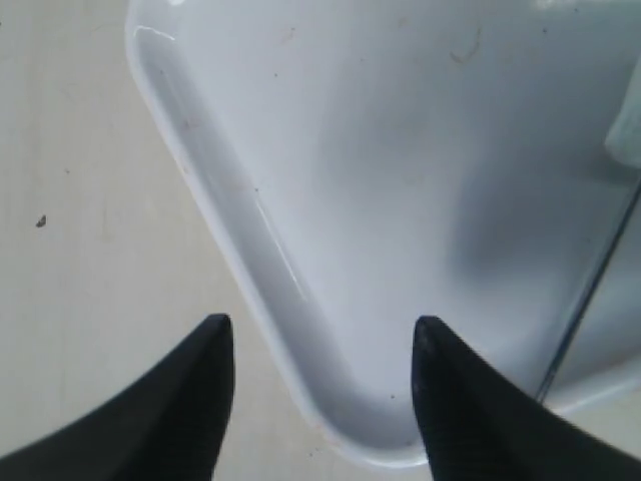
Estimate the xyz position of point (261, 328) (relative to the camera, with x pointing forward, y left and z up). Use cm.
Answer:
(16.7, 1.9, -3.7)

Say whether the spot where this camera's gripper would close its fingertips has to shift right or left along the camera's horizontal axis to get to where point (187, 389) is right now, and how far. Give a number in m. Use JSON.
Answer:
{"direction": "left", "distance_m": 0.024}

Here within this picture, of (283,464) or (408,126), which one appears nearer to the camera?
(408,126)

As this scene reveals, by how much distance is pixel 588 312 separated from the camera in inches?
5.02

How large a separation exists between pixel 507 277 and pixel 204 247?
109 mm

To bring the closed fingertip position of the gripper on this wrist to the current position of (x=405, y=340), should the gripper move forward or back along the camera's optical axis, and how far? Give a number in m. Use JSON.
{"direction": "forward", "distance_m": 0.031}

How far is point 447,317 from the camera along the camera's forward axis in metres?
0.144

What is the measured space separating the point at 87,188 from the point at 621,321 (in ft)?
0.672

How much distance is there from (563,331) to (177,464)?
0.101 meters

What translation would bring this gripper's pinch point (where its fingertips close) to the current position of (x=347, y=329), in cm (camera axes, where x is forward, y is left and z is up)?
(4.0, -0.7, -0.4)

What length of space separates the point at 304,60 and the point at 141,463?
0.429ft

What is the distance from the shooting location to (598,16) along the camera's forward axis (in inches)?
4.85

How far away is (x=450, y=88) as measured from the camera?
5.55 inches

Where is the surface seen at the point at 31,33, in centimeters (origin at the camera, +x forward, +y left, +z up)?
(23.6, 13.6, 8.7)

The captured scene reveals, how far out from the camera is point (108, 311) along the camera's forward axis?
0.705 ft

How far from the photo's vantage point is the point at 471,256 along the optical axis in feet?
0.459

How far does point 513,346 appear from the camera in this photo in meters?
0.136

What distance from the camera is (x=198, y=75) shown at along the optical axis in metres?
0.183

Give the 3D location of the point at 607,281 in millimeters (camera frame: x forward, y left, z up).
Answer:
(125, -72, -16)

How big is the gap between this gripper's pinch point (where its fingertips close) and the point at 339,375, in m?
0.045

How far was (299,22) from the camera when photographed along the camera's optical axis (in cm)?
16.2

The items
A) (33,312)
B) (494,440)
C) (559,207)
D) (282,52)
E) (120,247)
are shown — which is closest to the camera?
(494,440)

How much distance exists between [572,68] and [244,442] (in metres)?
0.160

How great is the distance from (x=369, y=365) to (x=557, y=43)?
10.6 centimetres

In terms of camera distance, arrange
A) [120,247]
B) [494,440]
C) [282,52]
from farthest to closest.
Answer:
[120,247] > [282,52] > [494,440]

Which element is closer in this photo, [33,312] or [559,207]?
[559,207]

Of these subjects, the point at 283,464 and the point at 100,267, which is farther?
the point at 100,267
